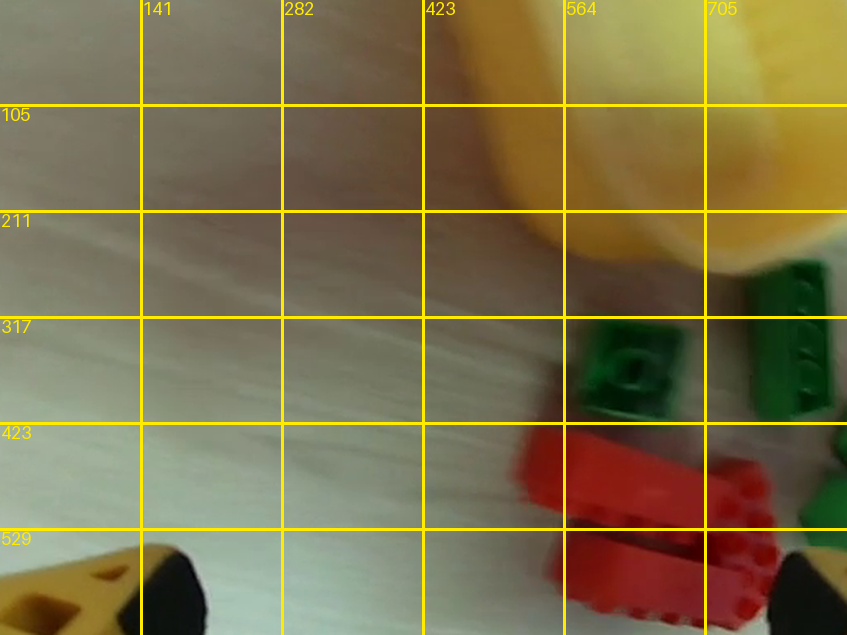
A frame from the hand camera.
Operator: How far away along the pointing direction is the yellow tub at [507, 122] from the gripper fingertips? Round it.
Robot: 14 cm.
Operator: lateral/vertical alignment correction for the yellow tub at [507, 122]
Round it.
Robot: Right 1 cm and up 3 cm.
